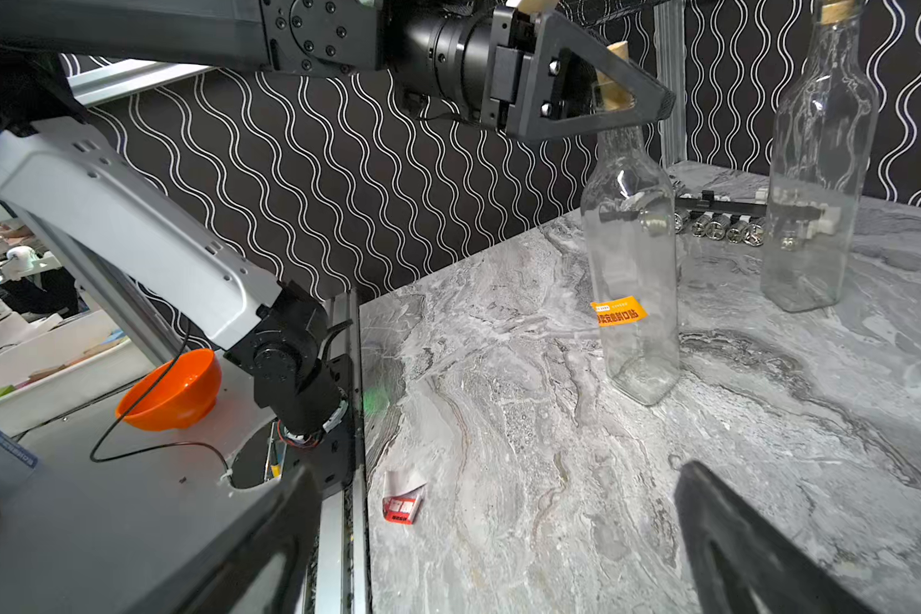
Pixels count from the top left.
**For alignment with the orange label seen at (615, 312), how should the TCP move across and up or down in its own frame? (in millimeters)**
Right: 91 millimeters, then down: 73 millimeters.

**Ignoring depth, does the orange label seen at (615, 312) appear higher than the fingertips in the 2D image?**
Yes.

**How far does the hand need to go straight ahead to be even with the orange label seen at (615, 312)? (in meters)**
Approximately 0.196 meters.

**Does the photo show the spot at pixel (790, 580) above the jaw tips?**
No.

